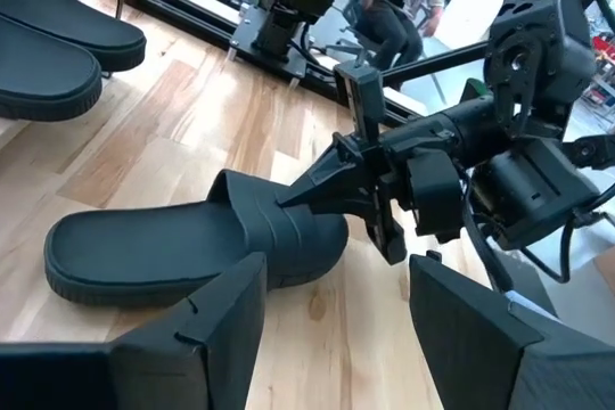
Left of the end effector or right of it, where's the slide located at x=129, y=256?
Answer:
Left!
I want to know how far the slide located at x=129, y=256 is from the camera. Give it in meters. No need to be exact.
Answer:
Roughly 0.26 meters from the viewpoint.
